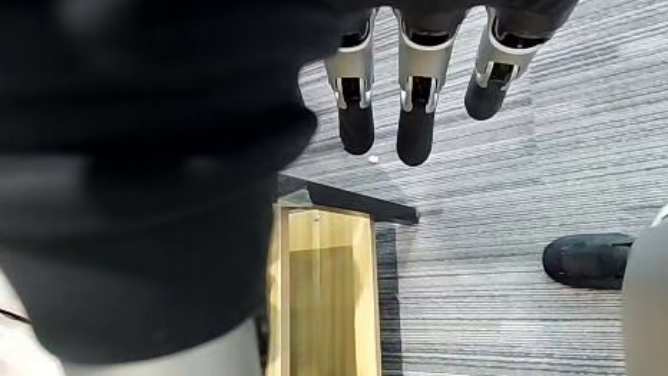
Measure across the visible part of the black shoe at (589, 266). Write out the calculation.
Actual size ≈ 6.2 cm
Opposite edges: (589, 234), (589, 287)
Size in the image = 287 - 234 = 53 px
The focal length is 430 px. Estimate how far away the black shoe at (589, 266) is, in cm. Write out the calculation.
Depth = focal length · actual size / size in the image = 430 · 6.2 / 53 = 50.3 cm
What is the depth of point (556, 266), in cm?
52.7
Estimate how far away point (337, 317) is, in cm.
55.9
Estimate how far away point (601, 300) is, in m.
0.51
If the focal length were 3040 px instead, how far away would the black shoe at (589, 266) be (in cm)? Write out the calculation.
Depth = focal length · actual size / size in the image = 3040 · 6.2 / 53 = 355.6 cm
